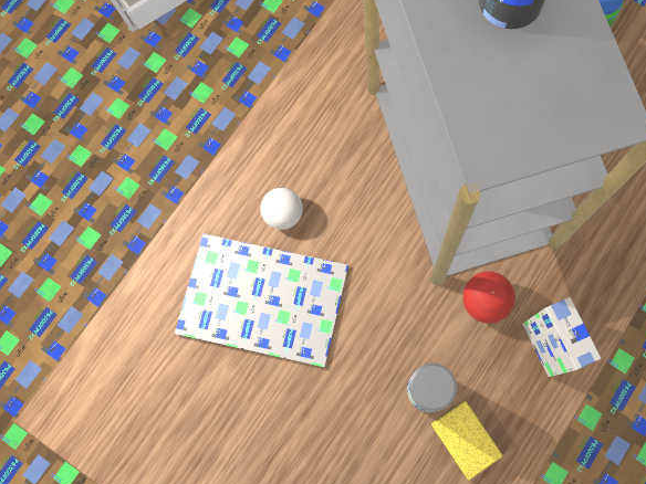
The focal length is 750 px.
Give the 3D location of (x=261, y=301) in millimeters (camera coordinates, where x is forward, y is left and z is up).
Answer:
(1190, 96, -93)

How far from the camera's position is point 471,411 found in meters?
1.105

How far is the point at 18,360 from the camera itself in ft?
6.586

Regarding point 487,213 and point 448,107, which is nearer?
point 448,107

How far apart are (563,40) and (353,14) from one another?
608mm

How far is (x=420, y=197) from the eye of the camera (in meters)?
1.212

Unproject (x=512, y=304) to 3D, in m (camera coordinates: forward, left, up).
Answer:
(1.111, -0.286, -0.094)

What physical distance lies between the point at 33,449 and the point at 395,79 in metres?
1.418

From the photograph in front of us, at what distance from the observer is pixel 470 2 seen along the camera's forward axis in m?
0.776

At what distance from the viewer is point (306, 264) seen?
1197mm

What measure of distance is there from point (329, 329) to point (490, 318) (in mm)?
250

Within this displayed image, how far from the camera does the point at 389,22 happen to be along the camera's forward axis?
3.110 feet

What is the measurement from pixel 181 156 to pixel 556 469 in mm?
1291

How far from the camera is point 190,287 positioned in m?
1.204

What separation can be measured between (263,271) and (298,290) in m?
0.063

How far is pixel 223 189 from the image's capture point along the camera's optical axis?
1.247 metres

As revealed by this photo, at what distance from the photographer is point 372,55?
112.8 cm

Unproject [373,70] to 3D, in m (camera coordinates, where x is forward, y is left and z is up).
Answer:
(1.175, -0.080, 0.272)

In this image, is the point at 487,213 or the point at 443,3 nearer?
the point at 443,3

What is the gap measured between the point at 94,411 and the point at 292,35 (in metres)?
1.327
